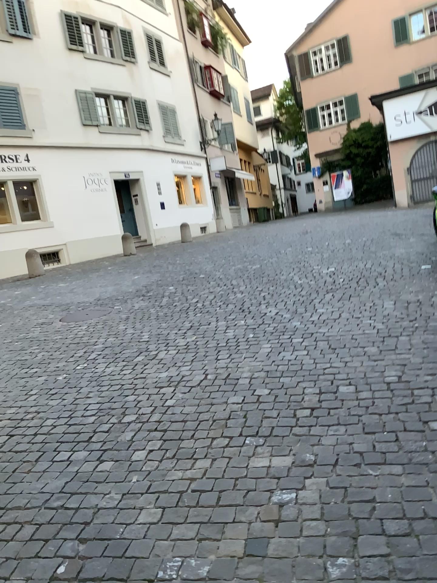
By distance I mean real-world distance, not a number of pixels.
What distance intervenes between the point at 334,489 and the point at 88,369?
3.05 meters

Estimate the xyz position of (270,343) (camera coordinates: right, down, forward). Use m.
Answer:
(0.49, 0.53, 4.42)

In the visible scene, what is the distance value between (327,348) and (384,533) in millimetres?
2213

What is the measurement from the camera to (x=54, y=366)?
16.0 ft

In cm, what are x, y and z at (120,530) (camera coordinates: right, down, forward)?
(-43, 110, 217)

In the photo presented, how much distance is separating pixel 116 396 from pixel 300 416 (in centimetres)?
158

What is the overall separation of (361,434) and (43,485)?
5.77 feet

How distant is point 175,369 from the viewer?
4238mm

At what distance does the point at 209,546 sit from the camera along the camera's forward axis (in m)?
1.96

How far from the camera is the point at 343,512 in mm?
2016

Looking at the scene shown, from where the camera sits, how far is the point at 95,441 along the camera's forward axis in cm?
309

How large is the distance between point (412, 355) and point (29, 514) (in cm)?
268

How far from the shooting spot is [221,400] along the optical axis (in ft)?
11.1

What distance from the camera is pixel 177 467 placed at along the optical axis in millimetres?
2625

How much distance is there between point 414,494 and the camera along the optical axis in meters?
2.06

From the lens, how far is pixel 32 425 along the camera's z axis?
349 centimetres

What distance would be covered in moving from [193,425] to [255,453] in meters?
0.58

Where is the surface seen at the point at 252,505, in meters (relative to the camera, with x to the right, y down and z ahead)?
(0.16, 0.99, 2.18)
